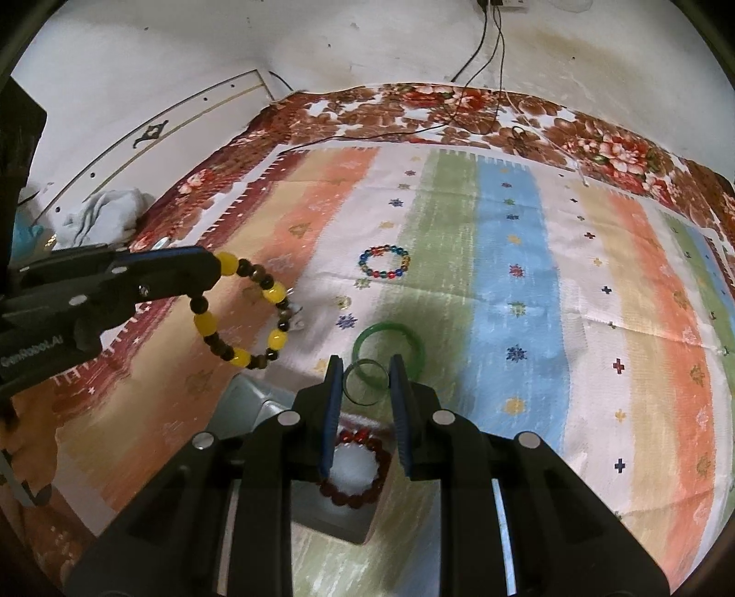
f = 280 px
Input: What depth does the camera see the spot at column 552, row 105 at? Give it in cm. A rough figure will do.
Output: 59 centimetres
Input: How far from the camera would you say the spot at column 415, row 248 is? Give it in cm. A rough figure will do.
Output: 38 centimetres
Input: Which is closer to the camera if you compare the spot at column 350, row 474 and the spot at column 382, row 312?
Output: the spot at column 350, row 474
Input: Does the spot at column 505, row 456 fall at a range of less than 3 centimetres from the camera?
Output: no
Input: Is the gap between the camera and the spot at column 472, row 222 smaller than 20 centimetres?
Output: no
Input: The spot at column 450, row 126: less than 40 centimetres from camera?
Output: no
